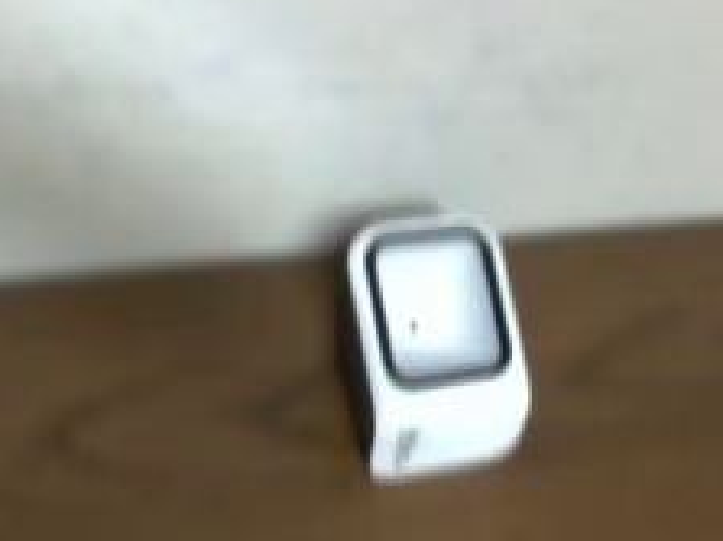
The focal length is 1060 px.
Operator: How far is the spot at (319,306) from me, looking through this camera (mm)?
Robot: 644
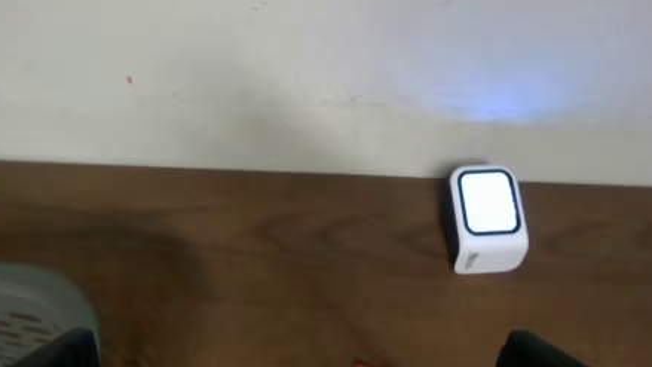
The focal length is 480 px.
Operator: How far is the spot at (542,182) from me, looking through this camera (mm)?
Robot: 752
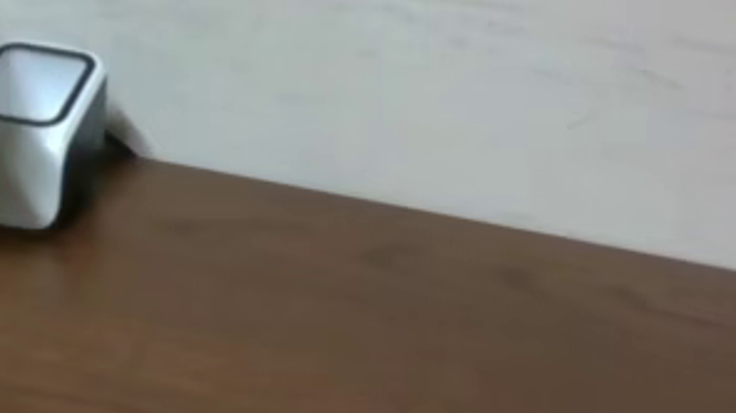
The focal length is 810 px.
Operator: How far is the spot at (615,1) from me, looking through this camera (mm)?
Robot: 566
